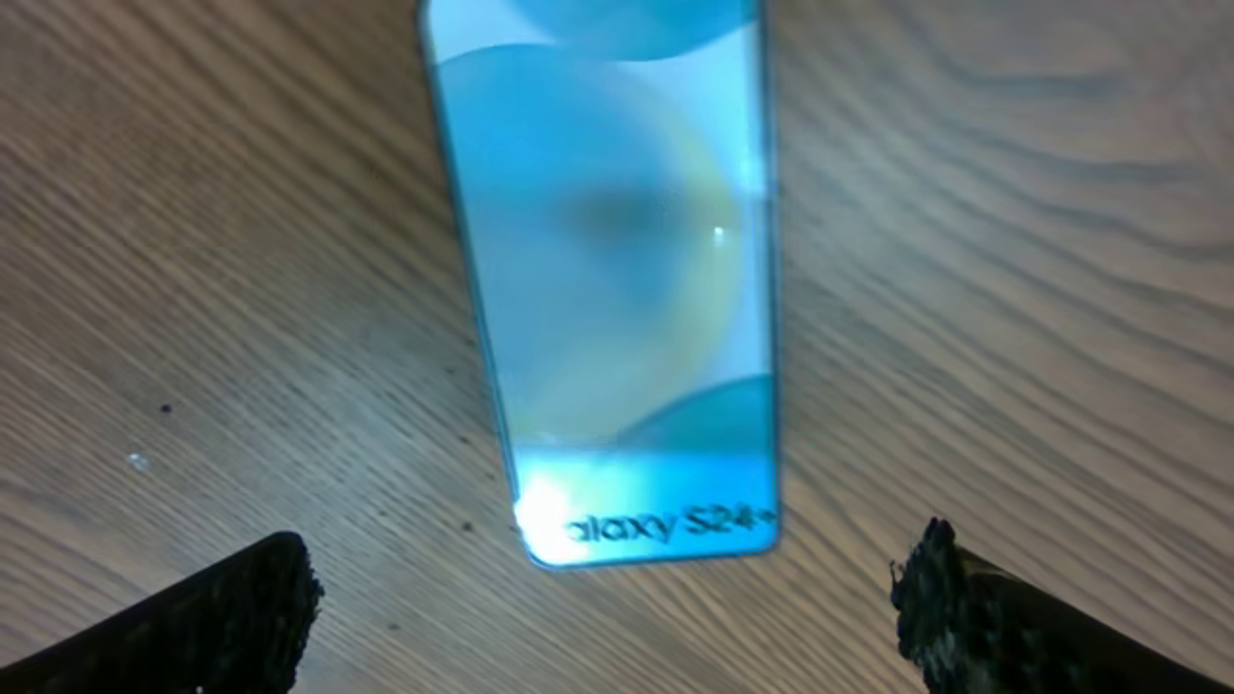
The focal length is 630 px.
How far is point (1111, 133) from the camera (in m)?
0.15
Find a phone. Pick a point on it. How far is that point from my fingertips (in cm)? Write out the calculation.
Where the fingertips would meet: at (612, 569), depth ≈ 9.5 cm
Phone: at (602, 93), depth ≈ 14.0 cm
Ahead = object depth - fingertip depth = 14.0 - 9.5 = 4.5 cm
Right of the fingertips ≈ -0.3 cm
Down from the fingertips ≈ -9.1 cm
Distance = sqrt(ahead^2 + right^2 + down^2) = sqrt(4.5^2 + (-0.3)^2 + (-9.1)^2) = 10.2 cm
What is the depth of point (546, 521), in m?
0.18
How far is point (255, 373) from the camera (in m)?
0.17
